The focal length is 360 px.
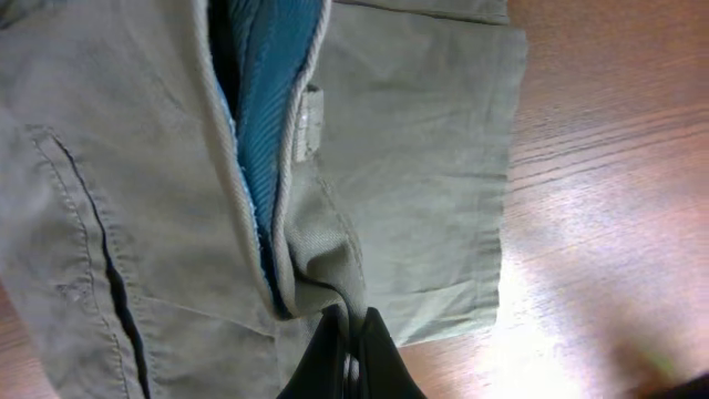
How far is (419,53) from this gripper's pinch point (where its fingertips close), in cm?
21.3

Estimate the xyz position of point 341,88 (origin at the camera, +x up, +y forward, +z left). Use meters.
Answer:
(0.076, 0.243, 0.010)

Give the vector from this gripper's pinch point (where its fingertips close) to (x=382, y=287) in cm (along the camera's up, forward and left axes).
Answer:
(-3.6, 19.4, -2.2)

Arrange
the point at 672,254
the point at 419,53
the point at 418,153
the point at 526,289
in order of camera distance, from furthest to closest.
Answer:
the point at 672,254, the point at 526,289, the point at 418,153, the point at 419,53

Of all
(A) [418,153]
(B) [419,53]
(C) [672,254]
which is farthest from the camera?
(C) [672,254]

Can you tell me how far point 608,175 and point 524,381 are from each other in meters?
0.220

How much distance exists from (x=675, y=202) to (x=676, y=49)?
14.0 cm

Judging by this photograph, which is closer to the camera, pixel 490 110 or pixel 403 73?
pixel 403 73

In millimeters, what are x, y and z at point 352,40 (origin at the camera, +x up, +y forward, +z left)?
(105, 235, 2)

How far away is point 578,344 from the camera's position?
0.366 metres

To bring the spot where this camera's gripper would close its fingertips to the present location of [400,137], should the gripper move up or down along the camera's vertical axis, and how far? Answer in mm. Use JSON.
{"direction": "up", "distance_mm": 80}

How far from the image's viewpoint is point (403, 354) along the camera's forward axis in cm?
32.4

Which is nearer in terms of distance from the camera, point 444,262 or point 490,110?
point 490,110

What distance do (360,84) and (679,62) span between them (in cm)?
27.2

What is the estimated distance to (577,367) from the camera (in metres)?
0.376

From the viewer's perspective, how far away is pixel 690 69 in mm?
299

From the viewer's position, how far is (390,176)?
270mm

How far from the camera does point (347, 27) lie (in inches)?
9.13

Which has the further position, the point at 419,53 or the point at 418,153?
the point at 418,153

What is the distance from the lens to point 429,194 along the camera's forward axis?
0.927 feet

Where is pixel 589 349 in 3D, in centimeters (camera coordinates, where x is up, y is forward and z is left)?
(-15.6, 37.2, -24.4)

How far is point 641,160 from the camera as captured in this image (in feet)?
1.038

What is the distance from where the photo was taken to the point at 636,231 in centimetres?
33.8

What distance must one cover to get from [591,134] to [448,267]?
163 mm

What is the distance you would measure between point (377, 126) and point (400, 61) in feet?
0.156

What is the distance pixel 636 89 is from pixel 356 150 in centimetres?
24.2
